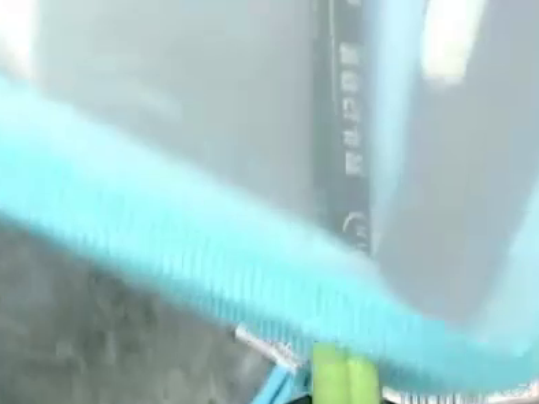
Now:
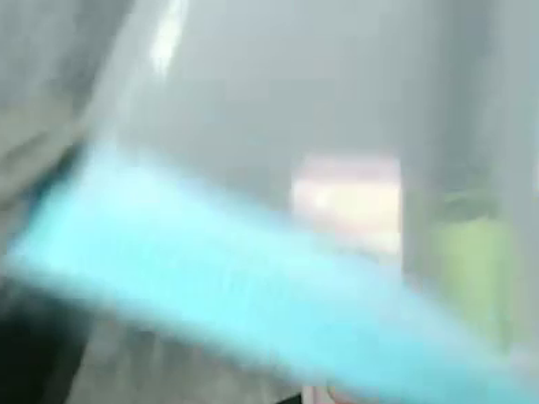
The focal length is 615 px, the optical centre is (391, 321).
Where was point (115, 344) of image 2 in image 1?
[70, 347]
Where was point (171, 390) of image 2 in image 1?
[126, 390]
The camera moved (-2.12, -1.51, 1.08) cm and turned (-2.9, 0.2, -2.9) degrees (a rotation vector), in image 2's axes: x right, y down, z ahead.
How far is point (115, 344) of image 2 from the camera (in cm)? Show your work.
Match in image 1: (70, 347)
Lens distortion: small
Without the rotation = (70, 347) rotated by (2.9, -0.2, 2.9) degrees = (67, 300)
Parallax in x = 67 − 115 = -48 px
Pixels from centre = 67 − 391 = -324 px
Depth = (focal length × move right − pixels from centre × move ahead) / parallax = (615 × (-2.12) − (-324) × 1.08) / (-48) = (-1303.8 − (-349.92)) / (-48) = -953.88 / (-48) = 19.9 cm
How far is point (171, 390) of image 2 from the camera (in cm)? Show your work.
Match in image 1: (126, 390)
Lens distortion: small
Without the rotation = (126, 390) rotated by (2.9, -0.2, 2.9) degrees = (122, 345)
Parallax in x = 122 − 171 = -49 px
Pixels from centre = 122 − 391 = -269 px
Depth = (focal length × move right − pixels from centre × move ahead) / parallax = (615 × (-2.12) − (-269) × 1.08) / (-49) = (-1303.8 − (-290.52)) / (-49) = -1013.28 / (-49) = 20.7 cm
